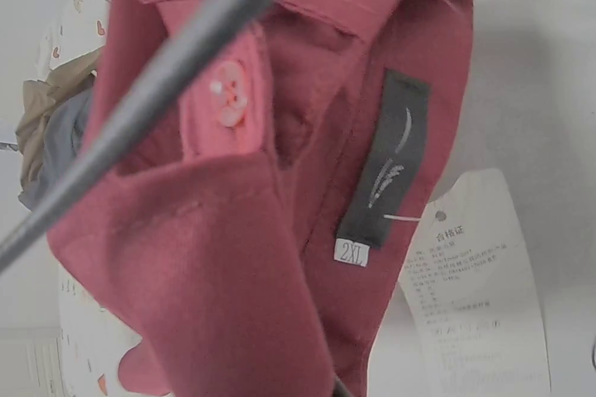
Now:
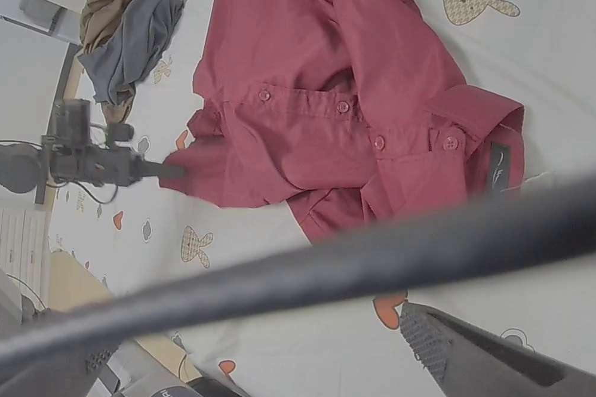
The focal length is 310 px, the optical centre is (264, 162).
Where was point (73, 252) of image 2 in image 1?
out of view
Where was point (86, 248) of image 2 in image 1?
out of view
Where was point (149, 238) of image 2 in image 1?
out of view
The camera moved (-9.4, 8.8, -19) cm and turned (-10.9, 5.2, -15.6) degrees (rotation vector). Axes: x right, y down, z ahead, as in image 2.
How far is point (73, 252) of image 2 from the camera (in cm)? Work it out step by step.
Same point in image 1: out of view, so can't triangulate
Depth ≈ 87.9 cm
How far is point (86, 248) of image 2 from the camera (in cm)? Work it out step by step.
Same point in image 1: out of view, so can't triangulate
Depth ≈ 80.8 cm
